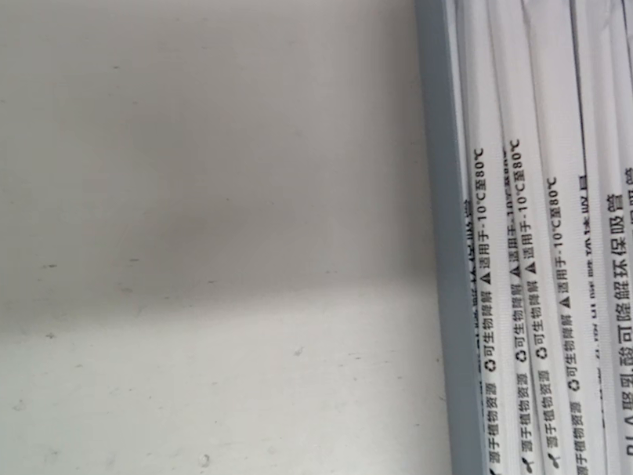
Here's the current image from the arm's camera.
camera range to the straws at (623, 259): 8 inches
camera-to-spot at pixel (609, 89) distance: 8 inches
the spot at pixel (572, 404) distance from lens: 8 inches
